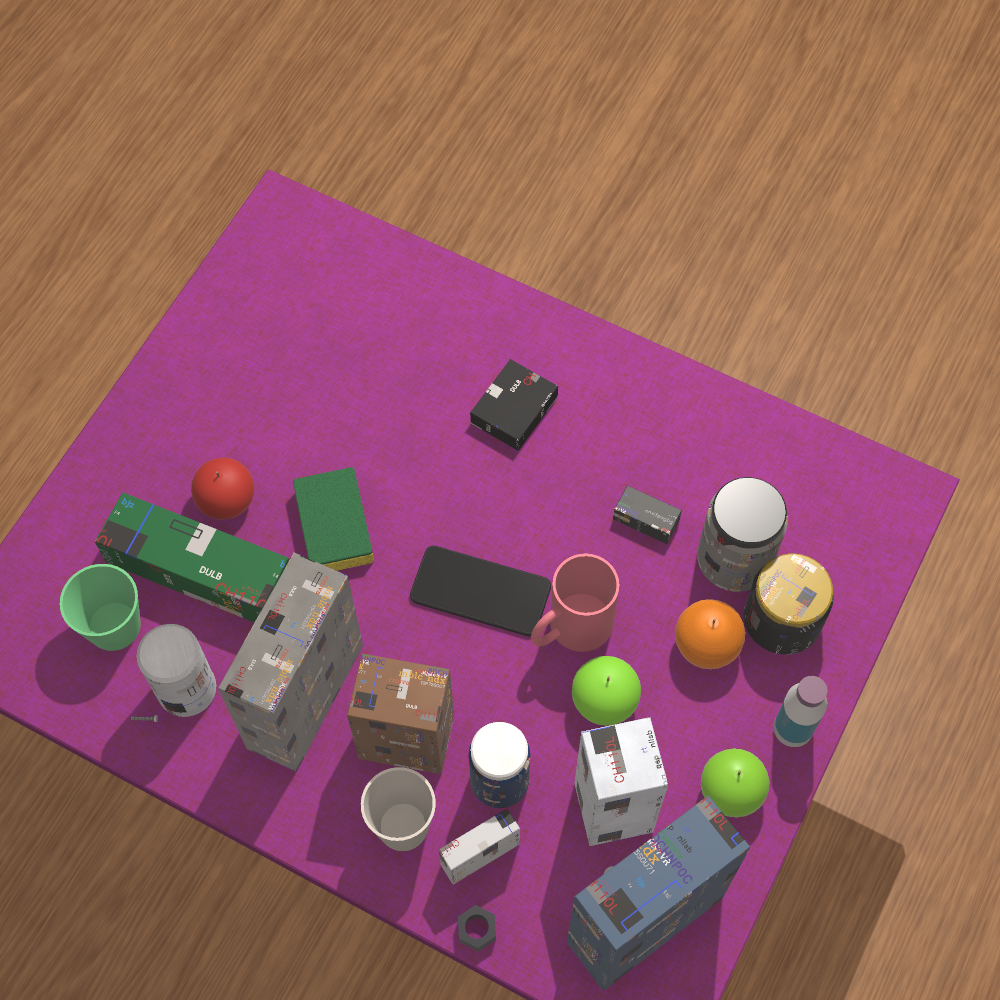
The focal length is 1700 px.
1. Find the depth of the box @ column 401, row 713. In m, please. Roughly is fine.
around 1.7 metres
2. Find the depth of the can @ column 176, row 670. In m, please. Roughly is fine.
around 1.8 metres
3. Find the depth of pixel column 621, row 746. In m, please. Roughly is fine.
around 1.7 metres
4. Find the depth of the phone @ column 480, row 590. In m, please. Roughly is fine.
around 1.9 metres
